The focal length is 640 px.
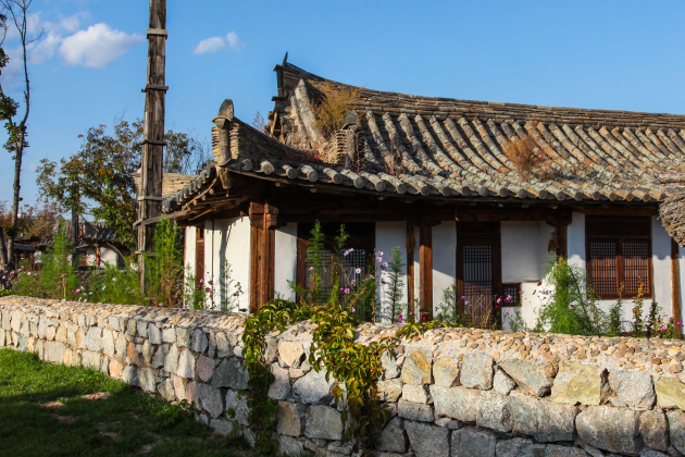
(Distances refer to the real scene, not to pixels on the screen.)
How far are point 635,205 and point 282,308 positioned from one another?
664cm

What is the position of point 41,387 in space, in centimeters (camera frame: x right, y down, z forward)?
(-325, 173, 747)

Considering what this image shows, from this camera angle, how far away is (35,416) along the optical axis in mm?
6373

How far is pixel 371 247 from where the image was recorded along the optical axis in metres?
9.53

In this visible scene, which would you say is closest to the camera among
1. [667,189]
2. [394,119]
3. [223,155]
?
[223,155]

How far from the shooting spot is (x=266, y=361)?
5.41 metres

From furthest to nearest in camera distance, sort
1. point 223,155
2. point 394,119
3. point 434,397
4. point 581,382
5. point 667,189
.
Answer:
point 394,119
point 667,189
point 223,155
point 434,397
point 581,382

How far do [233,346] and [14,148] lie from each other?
15.5 meters

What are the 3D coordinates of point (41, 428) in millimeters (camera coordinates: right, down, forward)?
(-2623, 1752, 6044)

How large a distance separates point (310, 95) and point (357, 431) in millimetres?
8002

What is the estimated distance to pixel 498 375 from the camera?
3962 mm

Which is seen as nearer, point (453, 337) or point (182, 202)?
point (453, 337)

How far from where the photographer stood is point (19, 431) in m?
5.94

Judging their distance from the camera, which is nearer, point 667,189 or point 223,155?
point 223,155

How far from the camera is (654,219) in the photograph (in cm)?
1033

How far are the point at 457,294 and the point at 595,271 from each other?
2454 millimetres

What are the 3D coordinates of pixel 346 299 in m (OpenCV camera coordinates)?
(0.06, 0.92, 8.35)

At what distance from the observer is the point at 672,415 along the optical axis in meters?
3.27

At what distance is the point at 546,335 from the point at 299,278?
537 cm

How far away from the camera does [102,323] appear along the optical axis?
26.0ft

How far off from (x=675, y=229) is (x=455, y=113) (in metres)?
6.83

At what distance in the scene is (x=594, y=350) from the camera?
12.1 ft

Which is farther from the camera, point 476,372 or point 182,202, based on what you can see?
point 182,202
